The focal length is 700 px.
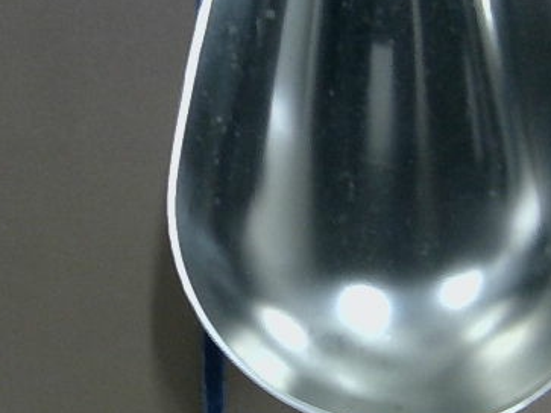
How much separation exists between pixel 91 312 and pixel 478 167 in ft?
0.36

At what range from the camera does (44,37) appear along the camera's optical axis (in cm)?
18.9

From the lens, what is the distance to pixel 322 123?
0.593ft

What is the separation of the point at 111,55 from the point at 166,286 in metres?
0.07

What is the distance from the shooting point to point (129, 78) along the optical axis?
191 millimetres

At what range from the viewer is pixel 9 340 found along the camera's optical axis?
0.19 meters

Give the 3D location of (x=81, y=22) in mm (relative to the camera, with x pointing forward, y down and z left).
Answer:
(190, -50, 53)

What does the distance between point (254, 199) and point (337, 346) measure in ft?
0.14

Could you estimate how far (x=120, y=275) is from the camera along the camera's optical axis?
191 millimetres

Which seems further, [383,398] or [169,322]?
[169,322]

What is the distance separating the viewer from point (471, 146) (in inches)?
7.30

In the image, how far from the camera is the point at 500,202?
0.18 metres

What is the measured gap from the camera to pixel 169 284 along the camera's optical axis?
19.2cm

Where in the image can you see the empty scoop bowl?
[396,175]

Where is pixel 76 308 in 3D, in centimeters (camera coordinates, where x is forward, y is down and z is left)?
(18.9, 2.8, 5.5)

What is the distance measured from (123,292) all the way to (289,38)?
81 millimetres
